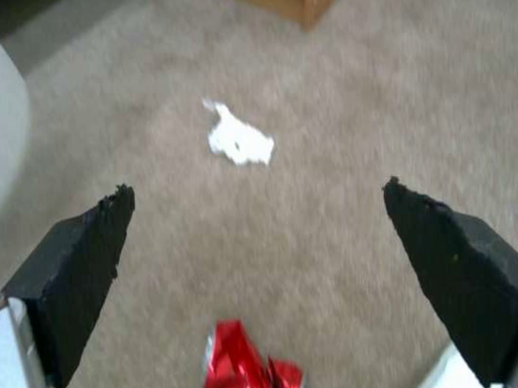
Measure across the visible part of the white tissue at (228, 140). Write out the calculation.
Actual span ≈ 6.0 cm
Edge pixels: (220, 153), (242, 122)
Apparent span = √((242 − 220)² + (153 − 122)²) = 38 px
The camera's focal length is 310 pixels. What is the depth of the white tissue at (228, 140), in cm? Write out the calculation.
Depth = focal length × actual span / apparent span = 310 × 6.0 / 38 = 48.9 cm
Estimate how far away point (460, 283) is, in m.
0.086
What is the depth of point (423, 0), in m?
0.684
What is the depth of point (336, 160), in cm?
48.6
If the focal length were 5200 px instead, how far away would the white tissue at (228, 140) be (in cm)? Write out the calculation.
Depth = focal length × actual span / apparent span = 5200 × 6.0 / 38 = 821.1 cm
